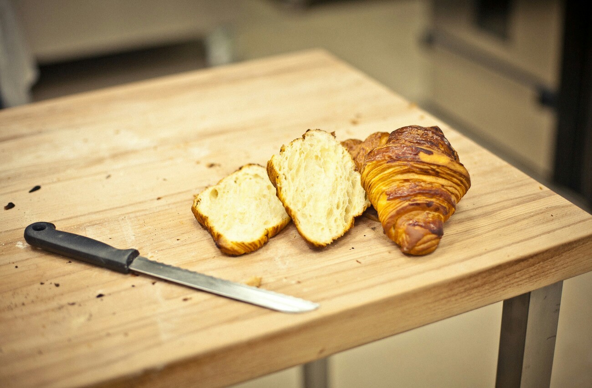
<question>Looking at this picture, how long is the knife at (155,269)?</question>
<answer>About 0.239 m.</answer>
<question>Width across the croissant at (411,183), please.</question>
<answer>About 0.082 m.</answer>
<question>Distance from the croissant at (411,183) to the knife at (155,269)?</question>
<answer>About 0.216 m.</answer>
